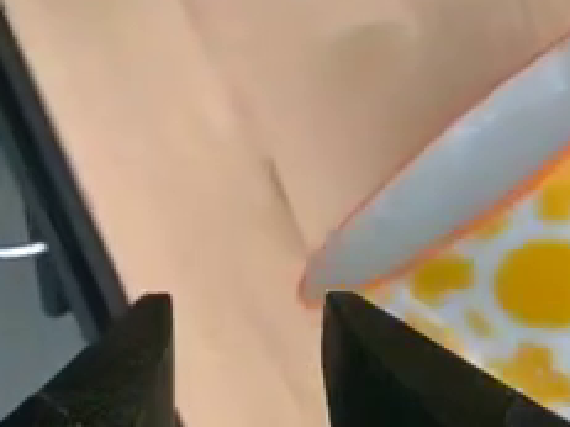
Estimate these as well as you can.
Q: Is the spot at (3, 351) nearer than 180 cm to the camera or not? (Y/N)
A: Y
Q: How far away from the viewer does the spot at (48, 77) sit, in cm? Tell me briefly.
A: The depth is 22 cm.
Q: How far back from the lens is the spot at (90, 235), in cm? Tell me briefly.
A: Maybe 23 cm.
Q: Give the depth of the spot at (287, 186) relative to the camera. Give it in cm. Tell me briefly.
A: Looks like 21 cm.
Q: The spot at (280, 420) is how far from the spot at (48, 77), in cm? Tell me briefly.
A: Looks like 12 cm.
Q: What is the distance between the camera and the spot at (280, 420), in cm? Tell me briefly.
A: The depth is 22 cm.
